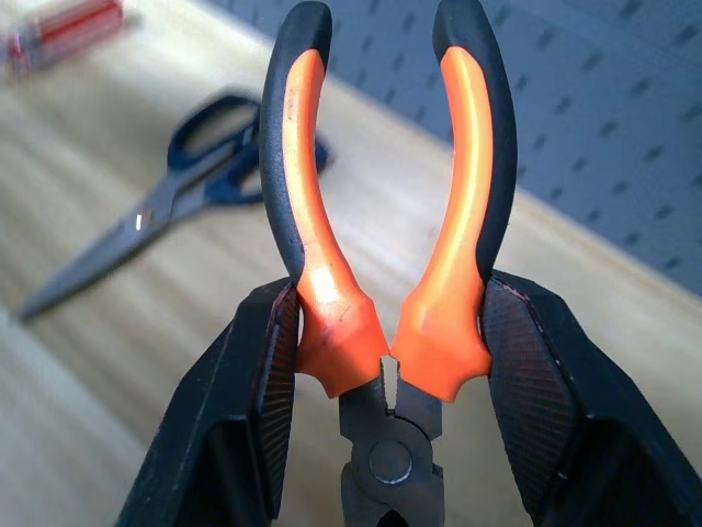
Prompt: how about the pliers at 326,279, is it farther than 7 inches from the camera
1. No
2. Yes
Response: 1

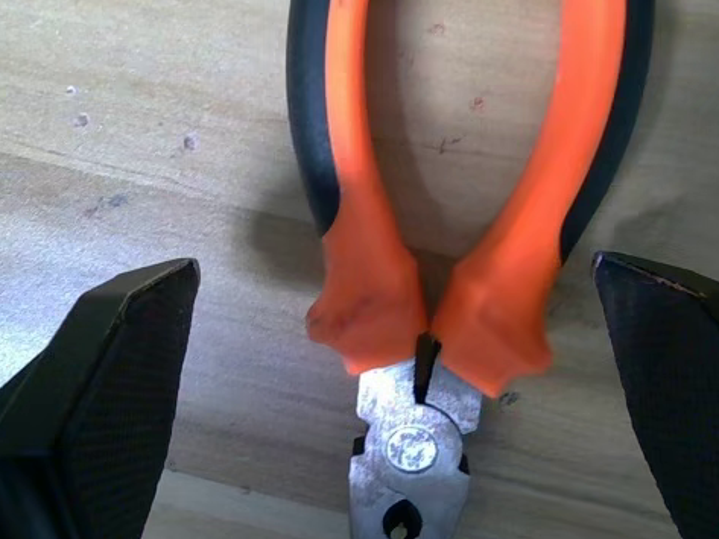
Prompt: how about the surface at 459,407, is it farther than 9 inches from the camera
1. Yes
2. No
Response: 2

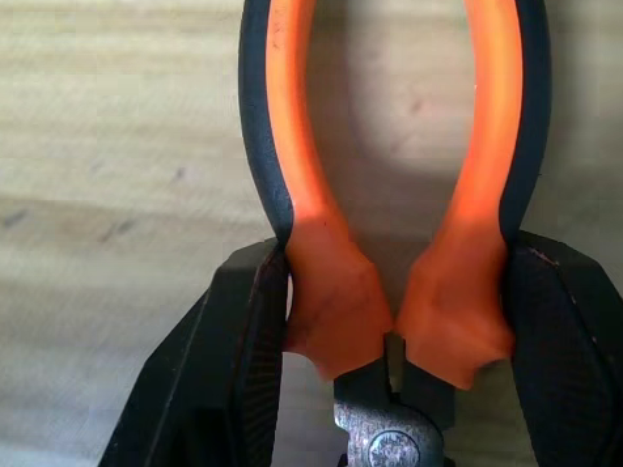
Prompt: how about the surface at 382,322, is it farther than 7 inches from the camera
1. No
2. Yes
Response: 1

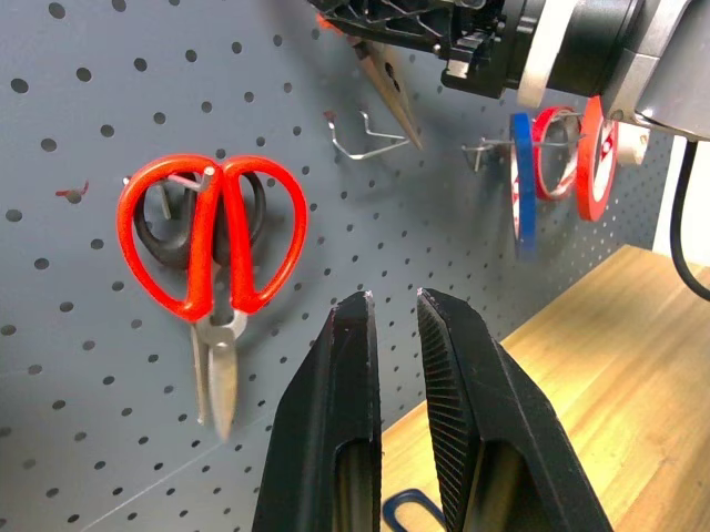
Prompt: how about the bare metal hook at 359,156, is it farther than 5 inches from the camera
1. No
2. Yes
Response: 2

